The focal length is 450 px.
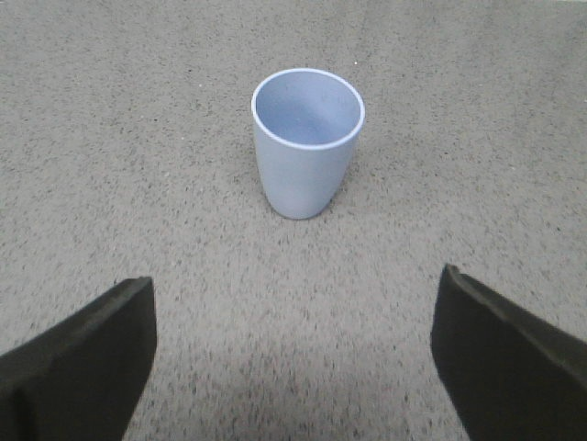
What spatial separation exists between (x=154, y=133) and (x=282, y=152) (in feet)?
0.60

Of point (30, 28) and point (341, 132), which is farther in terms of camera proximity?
point (30, 28)

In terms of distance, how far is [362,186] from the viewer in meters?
0.40

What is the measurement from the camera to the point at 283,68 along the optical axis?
19.39 inches

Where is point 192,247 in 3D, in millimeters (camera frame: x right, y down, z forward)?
(-81, 38, 357)

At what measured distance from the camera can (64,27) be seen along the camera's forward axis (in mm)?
508

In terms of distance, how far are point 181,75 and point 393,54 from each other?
239 mm

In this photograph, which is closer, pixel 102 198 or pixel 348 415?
pixel 348 415

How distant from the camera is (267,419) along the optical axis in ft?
0.95

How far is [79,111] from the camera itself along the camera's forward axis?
0.43 meters

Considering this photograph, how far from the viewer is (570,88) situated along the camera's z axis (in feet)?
1.65

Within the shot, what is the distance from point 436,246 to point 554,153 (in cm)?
17.5

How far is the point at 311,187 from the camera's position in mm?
328

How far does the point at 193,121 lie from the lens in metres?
0.44

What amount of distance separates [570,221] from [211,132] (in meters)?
0.33

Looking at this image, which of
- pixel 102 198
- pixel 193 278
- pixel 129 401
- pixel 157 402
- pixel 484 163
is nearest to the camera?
pixel 129 401

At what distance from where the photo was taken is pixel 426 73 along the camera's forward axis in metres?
0.50

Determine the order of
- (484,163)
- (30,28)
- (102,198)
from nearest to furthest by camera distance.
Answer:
1. (102,198)
2. (484,163)
3. (30,28)

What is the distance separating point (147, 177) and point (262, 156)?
13.1 cm

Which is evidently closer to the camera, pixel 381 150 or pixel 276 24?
pixel 381 150

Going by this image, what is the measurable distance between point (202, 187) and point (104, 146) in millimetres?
102

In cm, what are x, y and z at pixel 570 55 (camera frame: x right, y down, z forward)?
(32.9, -17.2, 54.0)

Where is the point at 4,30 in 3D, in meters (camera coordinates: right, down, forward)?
(-0.319, -0.186, 0.497)
